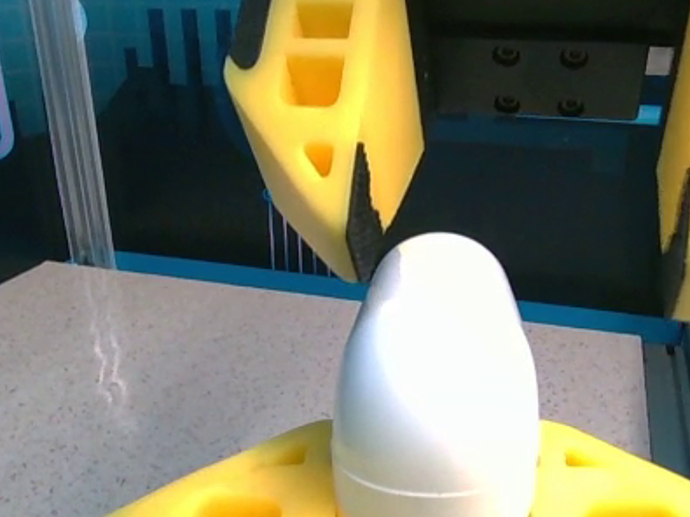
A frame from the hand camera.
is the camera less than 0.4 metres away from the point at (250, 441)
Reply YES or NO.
NO.
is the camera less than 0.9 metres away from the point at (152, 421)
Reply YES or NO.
YES.
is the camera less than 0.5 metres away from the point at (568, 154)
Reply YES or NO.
NO.
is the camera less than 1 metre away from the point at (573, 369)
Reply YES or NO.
YES.
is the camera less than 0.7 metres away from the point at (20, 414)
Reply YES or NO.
YES.
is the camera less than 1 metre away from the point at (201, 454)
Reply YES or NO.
YES.
